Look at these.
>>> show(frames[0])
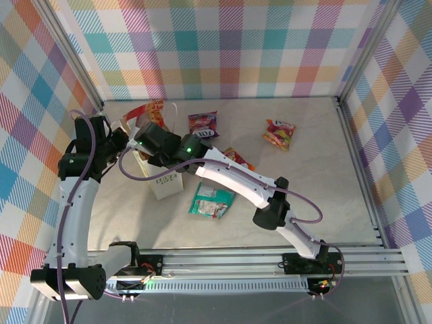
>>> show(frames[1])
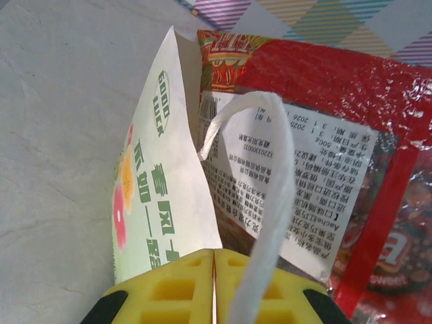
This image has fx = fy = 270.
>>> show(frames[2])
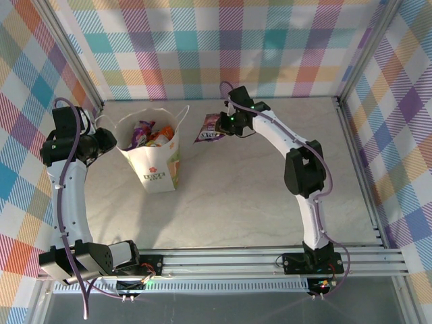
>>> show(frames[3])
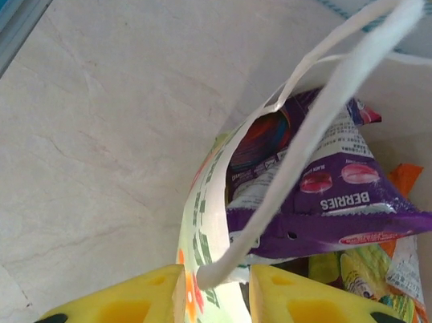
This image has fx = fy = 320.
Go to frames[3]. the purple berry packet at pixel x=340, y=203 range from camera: 0.161 m
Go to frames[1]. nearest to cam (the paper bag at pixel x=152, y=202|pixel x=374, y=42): the paper bag at pixel x=152, y=202
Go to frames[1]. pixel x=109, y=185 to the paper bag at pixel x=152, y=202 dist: 0.204 m
